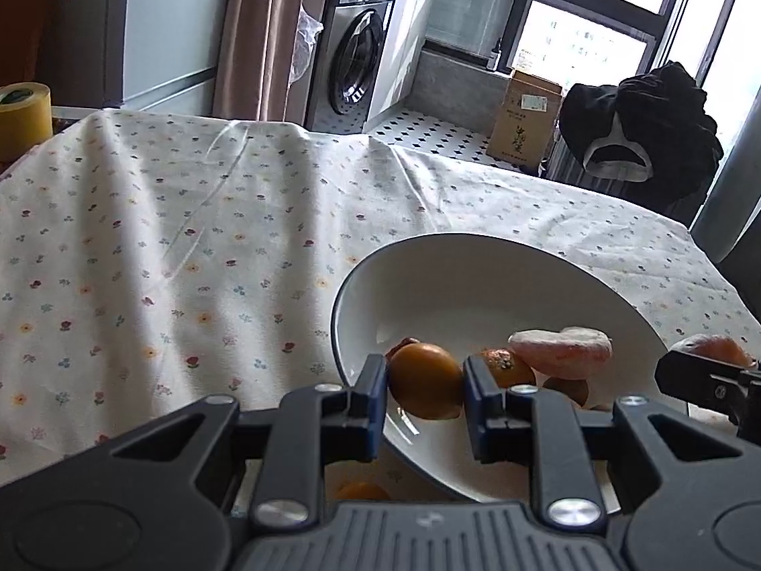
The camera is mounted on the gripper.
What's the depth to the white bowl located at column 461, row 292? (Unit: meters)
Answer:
about 0.317 meters
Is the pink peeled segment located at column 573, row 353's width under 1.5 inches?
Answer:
yes
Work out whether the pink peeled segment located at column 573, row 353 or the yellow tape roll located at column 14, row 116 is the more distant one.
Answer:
the yellow tape roll
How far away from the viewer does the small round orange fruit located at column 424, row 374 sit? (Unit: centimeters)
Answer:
about 13.5 centimeters
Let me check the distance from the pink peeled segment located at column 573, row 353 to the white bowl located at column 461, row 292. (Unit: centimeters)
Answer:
about 9.5 centimeters
